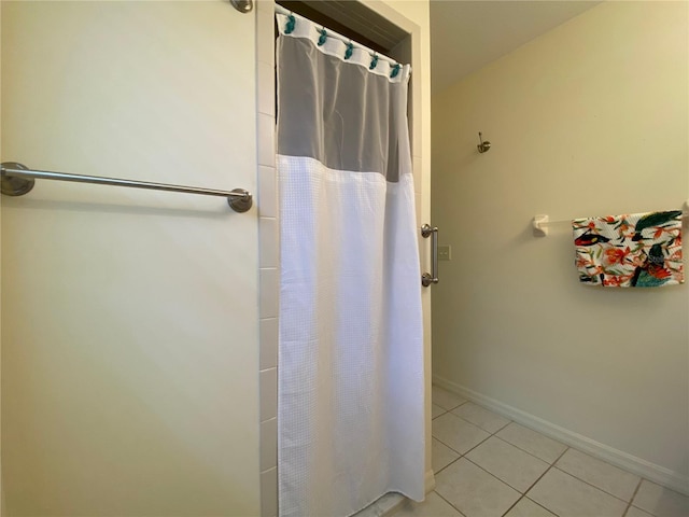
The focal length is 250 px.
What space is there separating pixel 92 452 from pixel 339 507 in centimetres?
86

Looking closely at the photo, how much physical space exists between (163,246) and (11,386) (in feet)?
1.31

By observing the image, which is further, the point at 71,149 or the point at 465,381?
the point at 465,381

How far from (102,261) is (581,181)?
213 cm

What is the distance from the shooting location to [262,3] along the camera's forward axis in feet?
2.56

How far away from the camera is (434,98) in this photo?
2137 millimetres

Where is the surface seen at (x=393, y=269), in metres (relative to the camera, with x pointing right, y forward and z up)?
(0.22, 1.11, -0.05)

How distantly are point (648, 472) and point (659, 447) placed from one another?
137 millimetres

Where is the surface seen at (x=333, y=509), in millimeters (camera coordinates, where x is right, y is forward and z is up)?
(-43, 951, -959)

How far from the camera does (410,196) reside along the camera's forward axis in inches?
41.5

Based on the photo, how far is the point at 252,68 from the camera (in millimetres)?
773

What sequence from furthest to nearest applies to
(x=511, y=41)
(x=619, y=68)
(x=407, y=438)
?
(x=511, y=41), (x=619, y=68), (x=407, y=438)

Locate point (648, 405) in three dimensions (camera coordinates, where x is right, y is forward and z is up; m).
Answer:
(1.51, 1.23, -0.73)

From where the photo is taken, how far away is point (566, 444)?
146 centimetres

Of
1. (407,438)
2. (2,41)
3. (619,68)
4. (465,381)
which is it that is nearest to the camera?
(2,41)

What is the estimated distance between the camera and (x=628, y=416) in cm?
129

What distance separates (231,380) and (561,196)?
6.33ft

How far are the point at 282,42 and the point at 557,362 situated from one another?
214 cm

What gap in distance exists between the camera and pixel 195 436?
71 centimetres

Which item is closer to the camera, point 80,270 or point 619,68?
point 80,270

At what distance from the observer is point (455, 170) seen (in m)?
2.02

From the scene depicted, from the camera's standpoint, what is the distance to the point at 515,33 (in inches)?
59.9

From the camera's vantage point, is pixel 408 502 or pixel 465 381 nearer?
pixel 408 502
